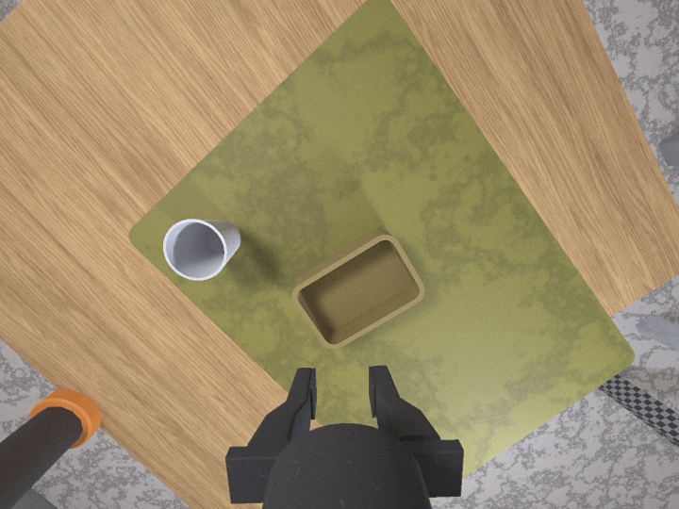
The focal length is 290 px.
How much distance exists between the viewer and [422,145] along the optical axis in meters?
0.381

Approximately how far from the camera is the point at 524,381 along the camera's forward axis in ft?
1.516

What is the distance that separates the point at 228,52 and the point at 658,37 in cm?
163.1

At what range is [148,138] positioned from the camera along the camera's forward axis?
0.370 m

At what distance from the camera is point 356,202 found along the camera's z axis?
39.4 cm

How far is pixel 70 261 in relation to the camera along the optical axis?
15.81 inches

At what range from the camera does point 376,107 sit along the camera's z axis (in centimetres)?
37.0

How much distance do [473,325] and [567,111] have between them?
31.1 cm

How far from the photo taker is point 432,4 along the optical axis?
0.347m

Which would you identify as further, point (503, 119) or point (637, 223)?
point (637, 223)

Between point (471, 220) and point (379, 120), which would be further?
point (471, 220)

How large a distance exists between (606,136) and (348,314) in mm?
418

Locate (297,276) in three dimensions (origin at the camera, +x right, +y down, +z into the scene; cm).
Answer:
(-5.9, 3.1, 41.5)

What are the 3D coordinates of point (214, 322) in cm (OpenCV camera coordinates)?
(-18.2, 9.9, 42.6)

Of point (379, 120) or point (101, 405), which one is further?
point (101, 405)

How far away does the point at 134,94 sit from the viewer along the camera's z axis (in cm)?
35.9

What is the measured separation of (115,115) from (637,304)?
1.944 meters
